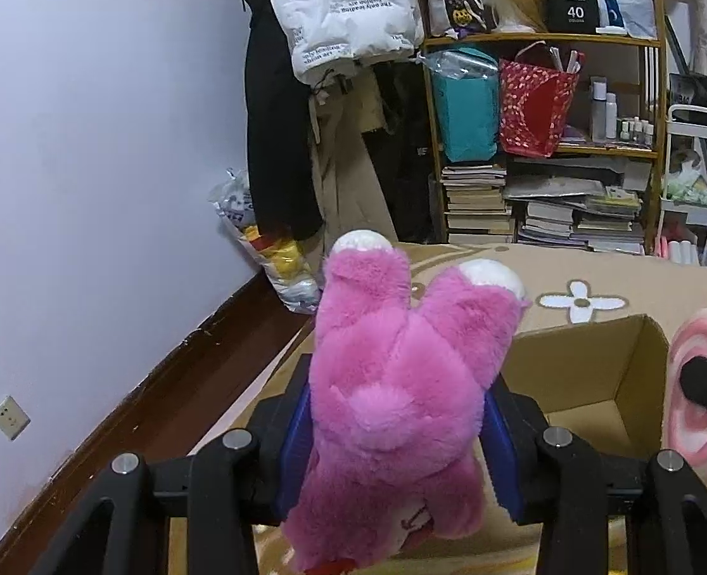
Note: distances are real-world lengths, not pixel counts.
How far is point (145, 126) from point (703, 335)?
1150mm

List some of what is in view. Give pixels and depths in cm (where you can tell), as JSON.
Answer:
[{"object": "wall", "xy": [54, 133]}, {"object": "open cardboard box", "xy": [586, 376], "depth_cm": 27.7}, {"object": "pink plush bear", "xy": [403, 395], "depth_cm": 8.8}, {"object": "cluttered shelf", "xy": [546, 128], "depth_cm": 88.6}]

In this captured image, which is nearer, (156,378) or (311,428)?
(311,428)

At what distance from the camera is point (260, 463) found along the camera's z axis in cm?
7.6

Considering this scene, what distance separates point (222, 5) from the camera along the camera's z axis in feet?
3.16

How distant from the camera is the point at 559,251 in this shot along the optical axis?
545 mm

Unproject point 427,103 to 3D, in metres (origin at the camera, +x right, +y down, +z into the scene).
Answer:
(0.220, -0.570, 1.099)

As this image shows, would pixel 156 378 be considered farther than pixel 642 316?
Yes

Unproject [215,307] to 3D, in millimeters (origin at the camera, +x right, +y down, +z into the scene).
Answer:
(-463, 71, 1257)

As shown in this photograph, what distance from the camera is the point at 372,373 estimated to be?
3.65 inches

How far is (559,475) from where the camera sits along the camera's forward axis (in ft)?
0.21

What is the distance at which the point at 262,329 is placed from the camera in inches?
52.97

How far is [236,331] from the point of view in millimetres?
1316

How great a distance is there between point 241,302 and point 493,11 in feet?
4.06

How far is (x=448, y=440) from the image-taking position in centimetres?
8.4

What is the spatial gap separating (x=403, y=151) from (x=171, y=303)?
87.3 cm

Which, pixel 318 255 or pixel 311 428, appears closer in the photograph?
pixel 311 428

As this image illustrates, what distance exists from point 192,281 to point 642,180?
143.2 centimetres
